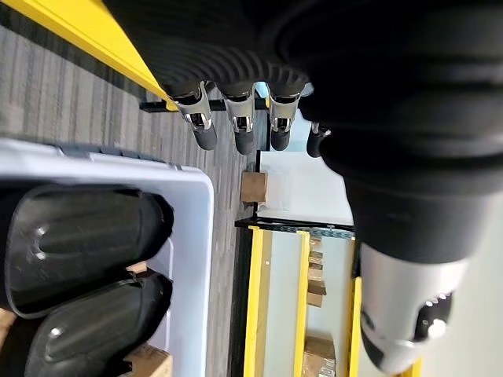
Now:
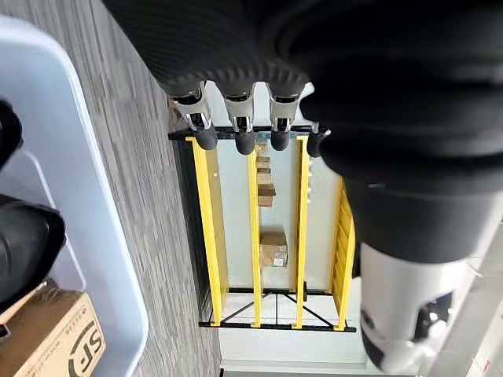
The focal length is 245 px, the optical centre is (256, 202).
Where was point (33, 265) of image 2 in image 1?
[147, 321]
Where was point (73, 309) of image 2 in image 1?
[161, 366]
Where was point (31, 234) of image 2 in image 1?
[153, 297]
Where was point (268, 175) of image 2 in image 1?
[320, 272]
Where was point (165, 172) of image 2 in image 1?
[226, 256]
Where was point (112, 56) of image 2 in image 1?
[211, 167]
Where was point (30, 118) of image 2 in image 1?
[177, 218]
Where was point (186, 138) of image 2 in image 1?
[249, 226]
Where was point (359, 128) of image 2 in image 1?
on the gripper
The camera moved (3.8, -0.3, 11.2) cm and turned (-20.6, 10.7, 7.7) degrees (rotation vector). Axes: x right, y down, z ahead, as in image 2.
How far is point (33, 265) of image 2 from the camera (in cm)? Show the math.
Same point in image 1: (147, 321)
Lens distortion: small
Corrected for the turn = (147, 321) rotated by (20.6, -10.7, -7.7) degrees = (115, 247)
Shift in x = 115 − 33 = 82 px
Pixels from centre = 115 − 256 = -141 px
Depth = (focal length × move right − pixels from centre × move ahead) / shift = (245 × 3.8 − (-141) × 11.2) / 82 = (931 − (-1579.2)) / 82 = 2510.2 / 82 = 30.6 cm
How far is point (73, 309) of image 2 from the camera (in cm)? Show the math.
Same point in image 1: (161, 366)
Lens distortion: small
Corrected for the turn = (161, 366) rotated by (20.6, -10.7, -7.7) degrees = (141, 279)
Shift in x = 141 − 73 = 68 px
Pixels from centre = 141 − 256 = -115 px
Depth = (focal length × move right − pixels from centre × move ahead) / shift = (245 × 3.8 − (-115) × 11.2) / 68 = (931 − (-1288)) / 68 = 2219 / 68 = 32.6 cm
